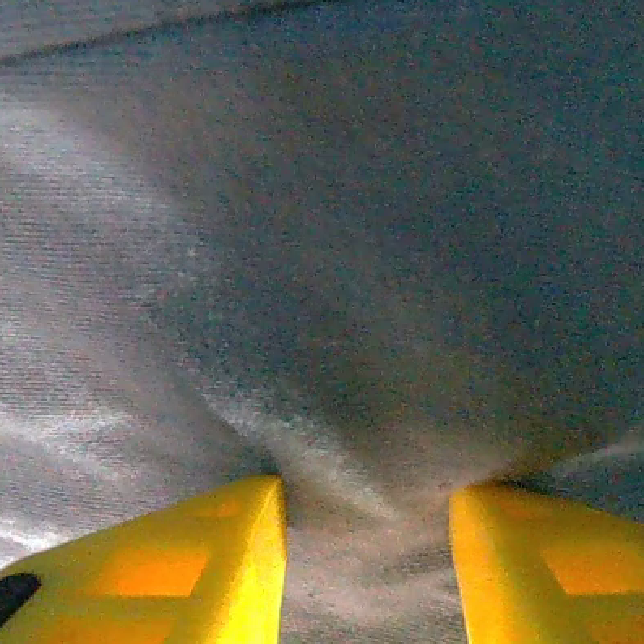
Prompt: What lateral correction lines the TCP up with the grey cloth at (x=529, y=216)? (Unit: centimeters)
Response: Roughly 1.6 cm to the right for the grey cloth.

